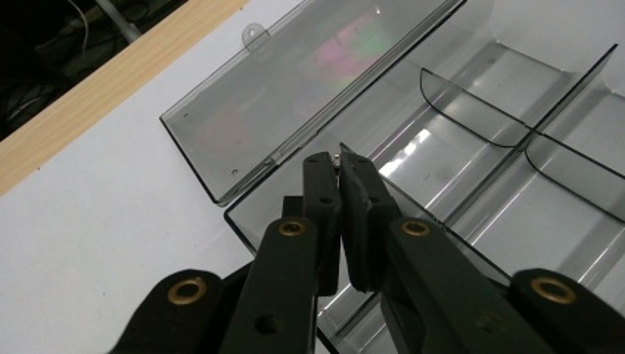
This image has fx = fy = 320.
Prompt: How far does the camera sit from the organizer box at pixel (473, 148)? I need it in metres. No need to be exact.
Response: About 0.17 metres from the camera.

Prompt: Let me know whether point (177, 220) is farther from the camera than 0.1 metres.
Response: yes

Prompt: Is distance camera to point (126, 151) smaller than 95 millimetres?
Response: no

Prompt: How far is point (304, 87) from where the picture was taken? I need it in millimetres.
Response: 211 millimetres from the camera.

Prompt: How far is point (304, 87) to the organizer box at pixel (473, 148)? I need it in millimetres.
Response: approx 109 millimetres

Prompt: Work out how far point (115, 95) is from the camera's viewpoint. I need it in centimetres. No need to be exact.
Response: Approximately 28 centimetres.

